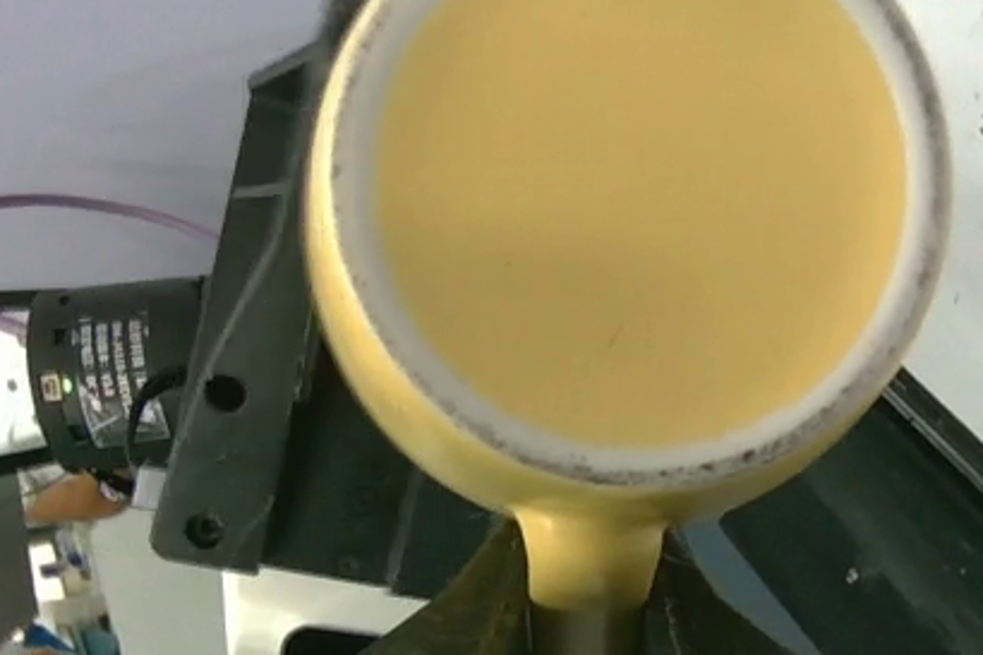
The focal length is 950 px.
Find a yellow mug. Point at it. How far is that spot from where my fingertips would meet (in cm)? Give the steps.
Where the fingertips would meet: at (585, 531), depth ≈ 14.9 cm
Yellow mug: at (626, 193), depth ≈ 8.4 cm
Ahead = object depth − fingertip depth = 8.4 − 14.9 = -6.5 cm
Right of the fingertips ≈ 0.5 cm
Down from the fingertips ≈ -3.8 cm
Straight-line distance = √(ahead² + right² + down²) = √((-6.5)² + 0.5² + (-3.8)²) = 7.5 cm
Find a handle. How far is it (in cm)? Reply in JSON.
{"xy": [590, 565], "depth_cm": 10.7}
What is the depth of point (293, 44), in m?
0.635
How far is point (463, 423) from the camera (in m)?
0.080
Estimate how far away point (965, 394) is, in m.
0.405
